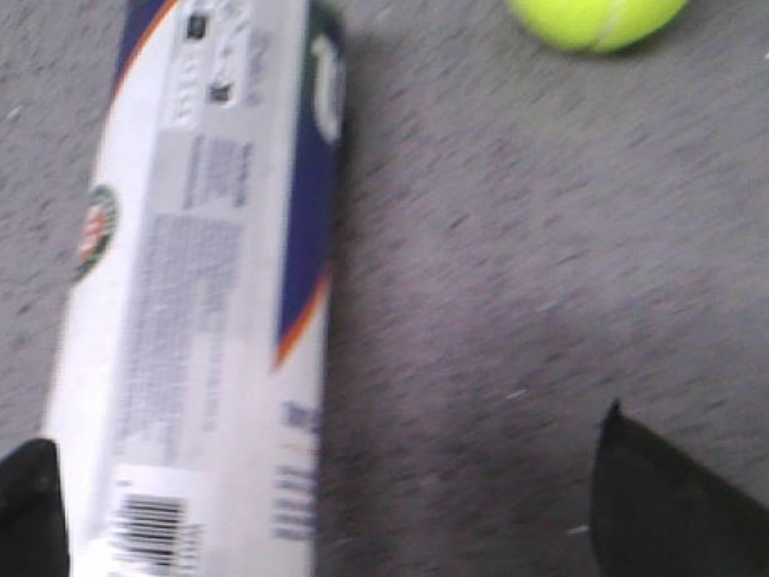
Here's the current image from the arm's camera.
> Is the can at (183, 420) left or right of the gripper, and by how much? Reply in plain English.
Roughly 3.6 cm to the left.
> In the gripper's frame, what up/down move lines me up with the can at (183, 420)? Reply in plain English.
It's 3.6 cm down.
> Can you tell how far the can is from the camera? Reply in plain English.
20.2 cm.
